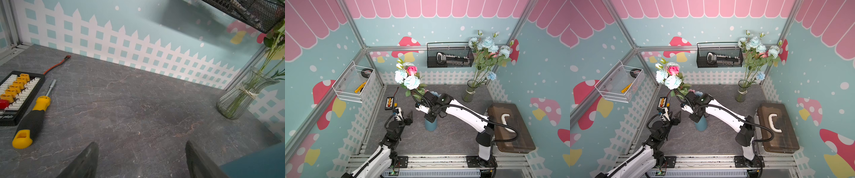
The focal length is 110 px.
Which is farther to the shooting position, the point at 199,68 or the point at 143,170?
the point at 199,68

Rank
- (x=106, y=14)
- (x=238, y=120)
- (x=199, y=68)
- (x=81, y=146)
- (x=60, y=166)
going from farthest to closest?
(x=199, y=68) > (x=238, y=120) > (x=106, y=14) > (x=81, y=146) > (x=60, y=166)

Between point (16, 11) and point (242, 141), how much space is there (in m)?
0.944

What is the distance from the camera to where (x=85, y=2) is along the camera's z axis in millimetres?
408

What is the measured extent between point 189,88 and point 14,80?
2.171 feet

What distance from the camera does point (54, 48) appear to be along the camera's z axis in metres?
0.480

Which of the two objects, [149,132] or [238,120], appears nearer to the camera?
[149,132]

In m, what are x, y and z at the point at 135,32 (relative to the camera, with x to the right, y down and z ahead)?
(-0.031, -0.242, 0.504)

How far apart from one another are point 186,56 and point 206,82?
0.285 meters

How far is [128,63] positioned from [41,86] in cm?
36.9

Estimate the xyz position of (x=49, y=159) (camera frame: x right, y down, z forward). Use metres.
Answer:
(-0.167, 0.119, 0.206)

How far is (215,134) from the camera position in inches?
16.40

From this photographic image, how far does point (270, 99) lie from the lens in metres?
0.641

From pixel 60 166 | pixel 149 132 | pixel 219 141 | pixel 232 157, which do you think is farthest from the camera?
pixel 219 141

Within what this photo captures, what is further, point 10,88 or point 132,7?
point 132,7

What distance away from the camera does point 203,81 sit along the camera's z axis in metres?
0.766

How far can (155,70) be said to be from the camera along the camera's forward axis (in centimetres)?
64.5

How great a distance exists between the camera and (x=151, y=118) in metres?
0.362

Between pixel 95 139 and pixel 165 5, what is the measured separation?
52.3 cm

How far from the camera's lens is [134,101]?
0.391 m

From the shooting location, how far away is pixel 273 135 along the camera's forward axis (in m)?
0.559

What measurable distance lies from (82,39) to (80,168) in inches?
20.83

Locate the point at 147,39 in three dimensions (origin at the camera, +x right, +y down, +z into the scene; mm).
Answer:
(27, -223, 534)
